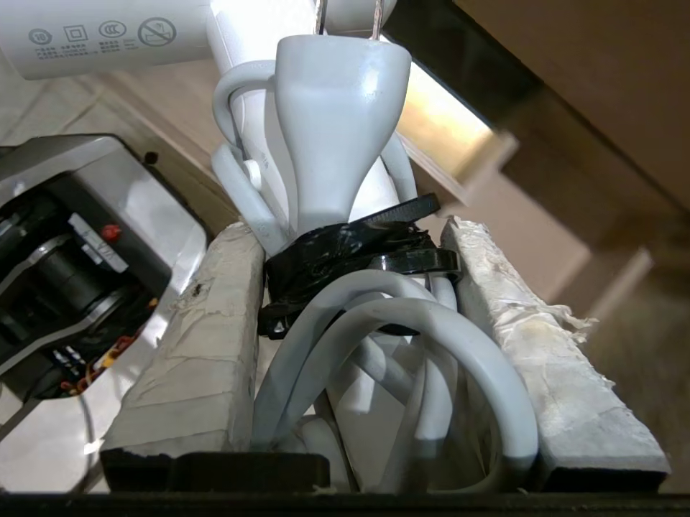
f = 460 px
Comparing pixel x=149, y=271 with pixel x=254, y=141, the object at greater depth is pixel x=149, y=271.
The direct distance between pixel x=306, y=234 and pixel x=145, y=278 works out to 70 centimetres.
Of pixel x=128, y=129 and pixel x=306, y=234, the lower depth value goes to pixel x=306, y=234.
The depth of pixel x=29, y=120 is 83 centimetres.
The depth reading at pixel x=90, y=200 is 68 centimetres.
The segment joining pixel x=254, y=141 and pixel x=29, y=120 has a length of 92 centimetres.
